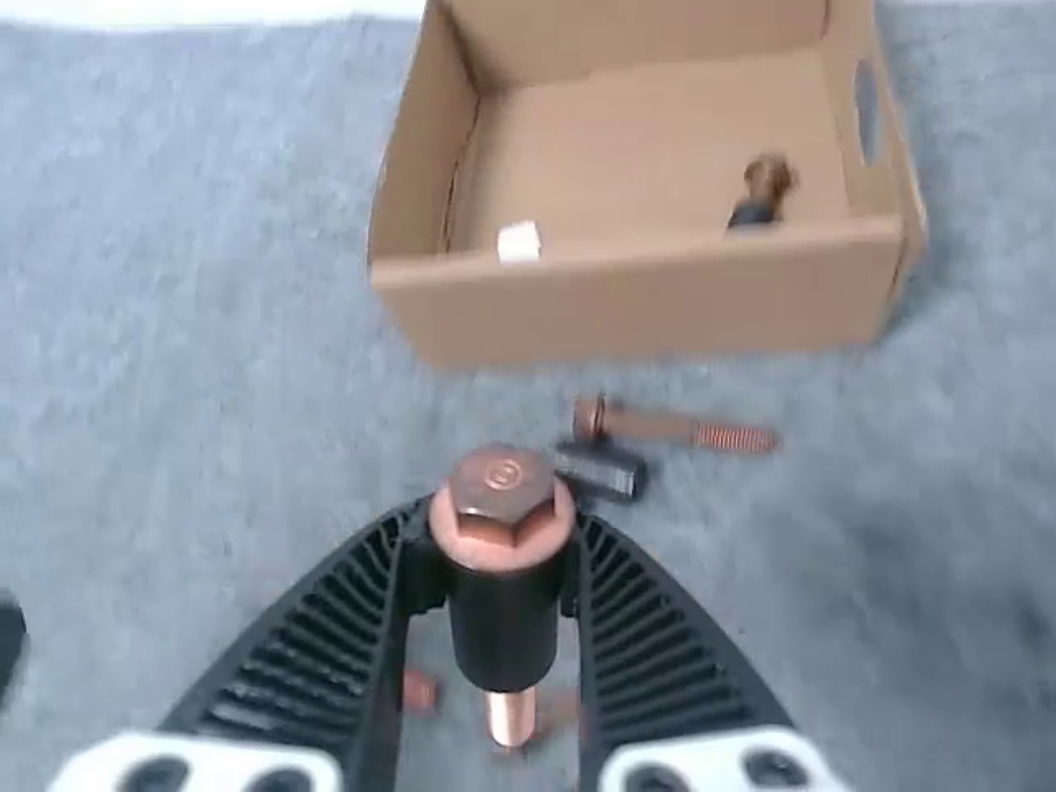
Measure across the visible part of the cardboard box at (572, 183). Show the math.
Actual size ≈ 20.1 cm
Endpoints: (380, 183), (914, 183)
Size in the image = 914 - 380 = 534 px
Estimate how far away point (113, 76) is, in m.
0.522
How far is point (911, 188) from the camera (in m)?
0.243
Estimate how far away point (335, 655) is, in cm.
8.8
